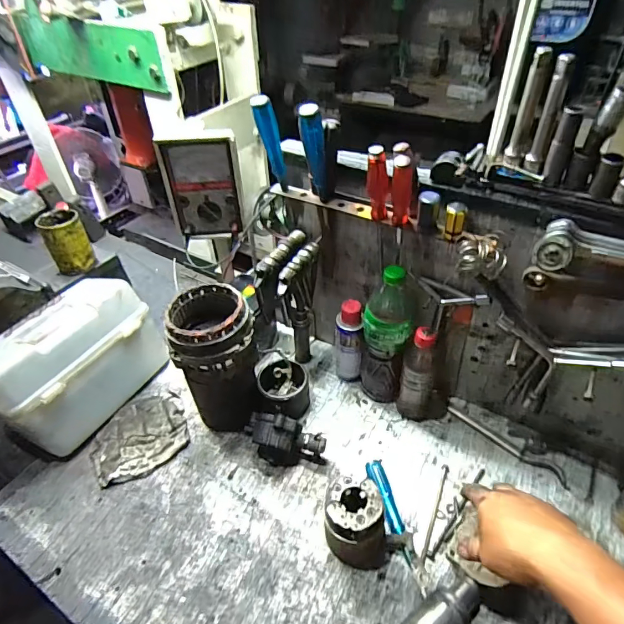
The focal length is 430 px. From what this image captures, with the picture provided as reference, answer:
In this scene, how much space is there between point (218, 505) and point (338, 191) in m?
0.501

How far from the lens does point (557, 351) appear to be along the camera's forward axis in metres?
0.545

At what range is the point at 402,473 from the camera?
2.215 ft

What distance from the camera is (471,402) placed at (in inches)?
30.28

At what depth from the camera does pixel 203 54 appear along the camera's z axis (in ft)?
3.828

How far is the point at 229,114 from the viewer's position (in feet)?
3.560

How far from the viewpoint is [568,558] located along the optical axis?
1.175 feet

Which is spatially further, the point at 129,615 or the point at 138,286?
the point at 138,286

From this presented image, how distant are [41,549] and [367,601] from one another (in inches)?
18.36

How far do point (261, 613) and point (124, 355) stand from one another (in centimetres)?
46.5

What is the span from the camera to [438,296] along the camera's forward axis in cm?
62.1

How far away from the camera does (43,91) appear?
4.593 ft

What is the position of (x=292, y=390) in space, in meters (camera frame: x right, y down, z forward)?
(-0.035, 0.138, 0.758)

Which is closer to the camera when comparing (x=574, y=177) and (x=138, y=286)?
(x=574, y=177)

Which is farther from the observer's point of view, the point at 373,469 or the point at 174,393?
the point at 174,393

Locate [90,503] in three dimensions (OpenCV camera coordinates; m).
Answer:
(-0.343, 0.296, 0.665)

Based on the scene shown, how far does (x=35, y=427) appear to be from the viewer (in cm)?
65.6

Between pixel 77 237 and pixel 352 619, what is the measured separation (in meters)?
0.812

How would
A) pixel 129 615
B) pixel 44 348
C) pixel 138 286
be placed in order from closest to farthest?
pixel 129 615
pixel 44 348
pixel 138 286

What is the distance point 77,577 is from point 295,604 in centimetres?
30.5

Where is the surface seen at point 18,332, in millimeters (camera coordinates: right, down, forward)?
(-487, 34, 711)

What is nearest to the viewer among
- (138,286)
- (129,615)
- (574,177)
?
(574,177)

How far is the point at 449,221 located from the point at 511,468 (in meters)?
0.418
